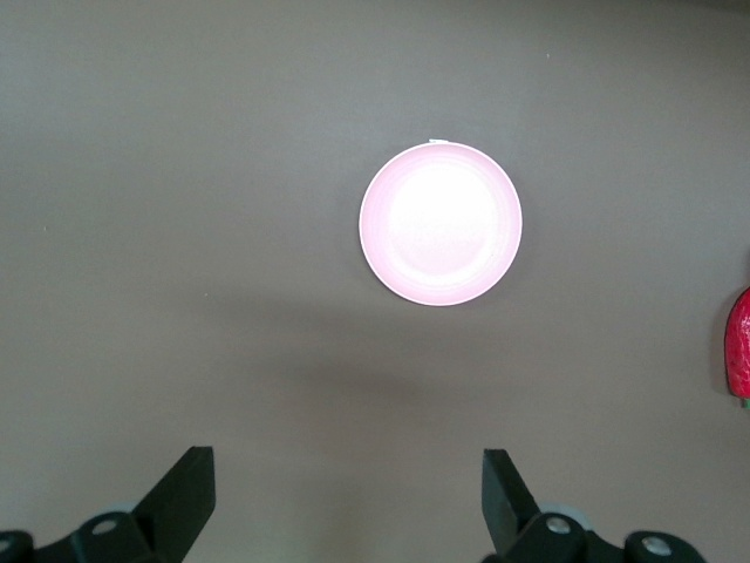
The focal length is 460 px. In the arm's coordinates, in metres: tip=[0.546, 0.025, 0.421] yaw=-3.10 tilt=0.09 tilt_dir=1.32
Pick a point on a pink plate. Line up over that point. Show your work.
Pink plate: at (441, 208)
Spot straight below the gripper: (378, 278)
Offset right in the picture ≈ 0.080 m
Offset up in the picture ≈ 0.084 m
Picture right, in the arm's axes = (cos(yaw), sin(yaw)) = (cos(-3.10), sin(-3.10)) = (-0.999, -0.042)
Picture up, in the arm's axes = (-sin(yaw), cos(yaw)) = (0.042, -0.999)
Move = offset right × picture right + offset up × picture up = 0.080 × (-0.999, -0.042) + 0.084 × (0.042, -0.999) = (-0.076, -0.087) m
New position = tip + move = (0.546, 0.025) + (-0.076, -0.087) = (0.470, -0.062) m
Distance to move = √((-0.076)² + (-0.087)²) = 0.116 m
Lined up to begin with (within 0.02 m)? 0.116 ≥ 0.02, so no
